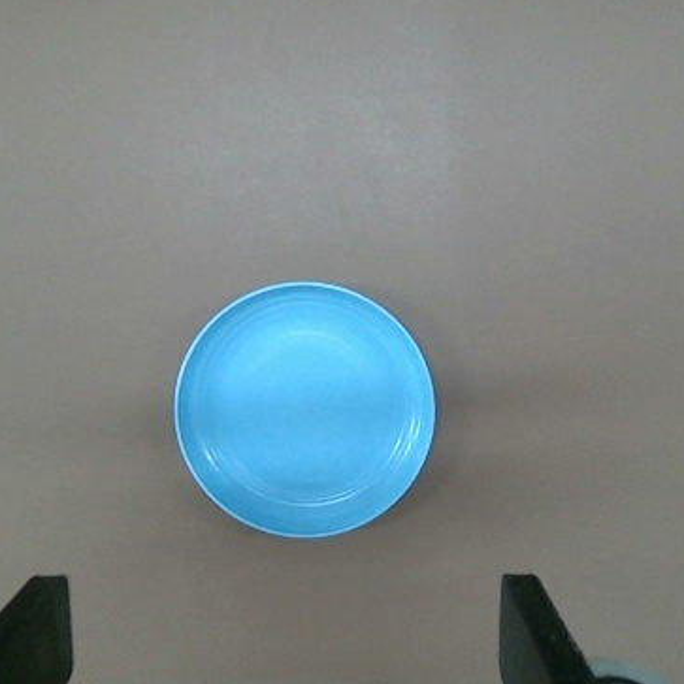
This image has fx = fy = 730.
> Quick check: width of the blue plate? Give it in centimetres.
Approximately 19.6 cm.
